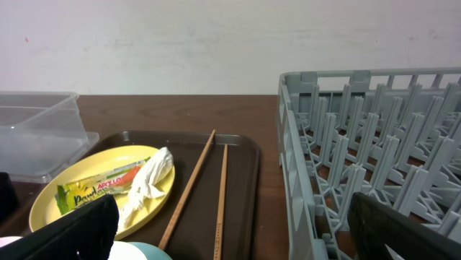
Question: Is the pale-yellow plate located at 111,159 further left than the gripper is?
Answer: Yes

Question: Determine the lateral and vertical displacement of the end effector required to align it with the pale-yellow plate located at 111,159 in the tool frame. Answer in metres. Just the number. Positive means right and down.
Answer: (-0.194, 0.133)

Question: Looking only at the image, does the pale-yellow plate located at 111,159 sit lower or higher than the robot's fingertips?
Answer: Higher

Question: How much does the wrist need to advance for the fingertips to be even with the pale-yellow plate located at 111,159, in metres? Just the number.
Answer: 0.254

